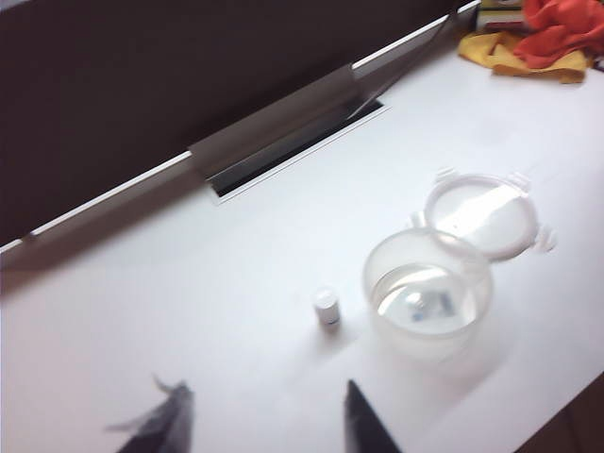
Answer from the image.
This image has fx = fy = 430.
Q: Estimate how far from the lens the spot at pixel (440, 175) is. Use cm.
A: 72.1 cm
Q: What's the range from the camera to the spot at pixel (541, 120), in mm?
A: 763 mm
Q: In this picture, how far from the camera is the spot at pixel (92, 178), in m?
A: 0.737 m
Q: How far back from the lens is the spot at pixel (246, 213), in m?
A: 0.732 m
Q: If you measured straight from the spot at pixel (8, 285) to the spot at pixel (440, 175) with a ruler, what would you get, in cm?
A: 74.1 cm
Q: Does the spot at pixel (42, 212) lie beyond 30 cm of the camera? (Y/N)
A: Y
